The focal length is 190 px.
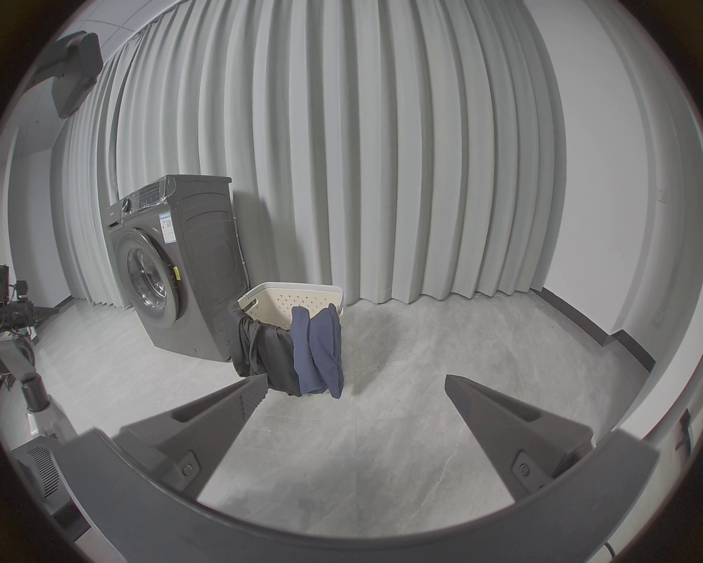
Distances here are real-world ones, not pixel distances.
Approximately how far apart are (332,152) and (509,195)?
1.096m

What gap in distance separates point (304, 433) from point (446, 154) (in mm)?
1443

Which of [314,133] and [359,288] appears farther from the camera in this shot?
[359,288]

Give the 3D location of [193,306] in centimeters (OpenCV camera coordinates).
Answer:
(-64.3, 10.2, 63.4)

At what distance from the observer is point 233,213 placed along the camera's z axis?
37.38 inches

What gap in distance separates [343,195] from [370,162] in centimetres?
23.7

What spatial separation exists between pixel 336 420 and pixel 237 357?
40.0 centimetres

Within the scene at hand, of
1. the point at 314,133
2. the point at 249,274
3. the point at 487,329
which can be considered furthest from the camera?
the point at 249,274

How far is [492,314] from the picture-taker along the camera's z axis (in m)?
1.075

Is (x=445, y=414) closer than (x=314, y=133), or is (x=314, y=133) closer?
(x=445, y=414)

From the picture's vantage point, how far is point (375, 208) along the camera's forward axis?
3.276 feet

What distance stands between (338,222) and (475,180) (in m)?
0.864

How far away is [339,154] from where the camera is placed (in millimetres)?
861

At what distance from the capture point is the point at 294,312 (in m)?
0.543

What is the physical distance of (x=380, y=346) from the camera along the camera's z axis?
35.49 inches

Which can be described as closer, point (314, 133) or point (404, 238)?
point (314, 133)

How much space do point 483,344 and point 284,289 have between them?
1017mm

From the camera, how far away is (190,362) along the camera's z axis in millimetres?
757

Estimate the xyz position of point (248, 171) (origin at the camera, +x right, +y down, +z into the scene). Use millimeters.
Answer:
(-593, -631, 922)

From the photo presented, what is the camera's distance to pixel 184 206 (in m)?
0.536

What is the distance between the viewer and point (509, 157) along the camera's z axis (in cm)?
82.5

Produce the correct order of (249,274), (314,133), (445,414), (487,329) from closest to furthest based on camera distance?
(445,414) → (314,133) → (487,329) → (249,274)

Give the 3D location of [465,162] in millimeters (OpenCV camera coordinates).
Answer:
(647, -674, 876)
